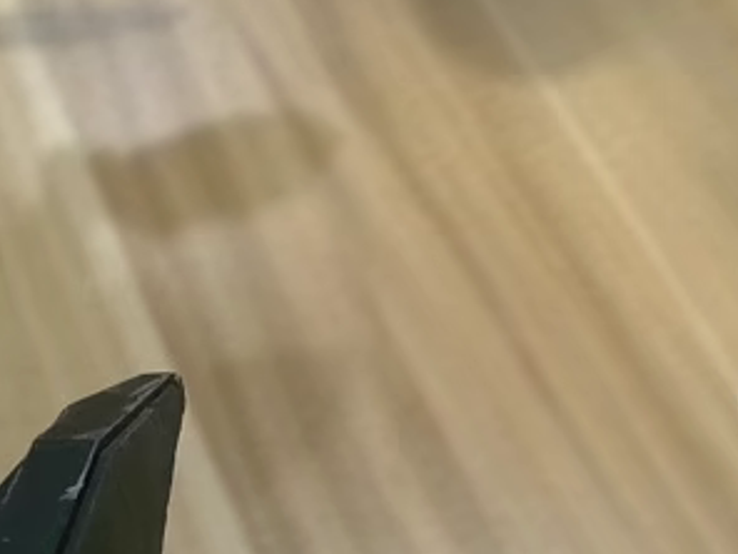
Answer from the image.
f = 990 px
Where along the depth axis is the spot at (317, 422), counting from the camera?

roughly 250 mm

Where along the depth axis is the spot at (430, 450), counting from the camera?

roughly 248 mm

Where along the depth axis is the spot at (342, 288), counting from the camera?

roughly 270 mm

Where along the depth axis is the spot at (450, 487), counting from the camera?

roughly 244 mm

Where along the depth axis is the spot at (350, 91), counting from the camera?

roughly 304 mm

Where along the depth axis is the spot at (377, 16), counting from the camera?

roughly 320 mm

